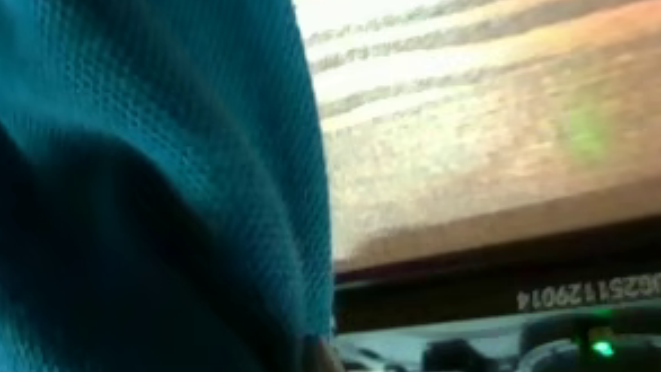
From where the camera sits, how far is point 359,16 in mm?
168

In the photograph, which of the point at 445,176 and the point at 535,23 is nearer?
the point at 535,23

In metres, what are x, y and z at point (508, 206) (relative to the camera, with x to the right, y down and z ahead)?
(0.055, 0.006, 0.235)

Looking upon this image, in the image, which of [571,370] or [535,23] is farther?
[571,370]

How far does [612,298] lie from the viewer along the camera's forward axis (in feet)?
0.727

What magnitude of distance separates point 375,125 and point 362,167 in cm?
2.4

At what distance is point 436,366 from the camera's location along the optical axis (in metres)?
0.283

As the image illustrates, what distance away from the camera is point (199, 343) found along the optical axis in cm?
9.1

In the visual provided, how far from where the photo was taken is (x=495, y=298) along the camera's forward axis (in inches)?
9.66

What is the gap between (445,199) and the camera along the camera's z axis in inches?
9.33

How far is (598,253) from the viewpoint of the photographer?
0.241 metres

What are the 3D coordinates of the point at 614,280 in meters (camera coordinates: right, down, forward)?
(0.083, 0.027, 0.227)

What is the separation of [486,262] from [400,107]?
91 millimetres

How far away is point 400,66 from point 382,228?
89 mm

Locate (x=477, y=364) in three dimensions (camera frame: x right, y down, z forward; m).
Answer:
(0.052, 0.063, 0.274)

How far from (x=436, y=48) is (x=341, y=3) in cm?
2.6

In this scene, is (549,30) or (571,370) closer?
(549,30)

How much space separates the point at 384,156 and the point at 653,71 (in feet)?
0.252

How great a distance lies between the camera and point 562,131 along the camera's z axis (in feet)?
0.650

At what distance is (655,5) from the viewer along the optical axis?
155 mm

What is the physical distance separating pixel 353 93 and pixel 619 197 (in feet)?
0.288
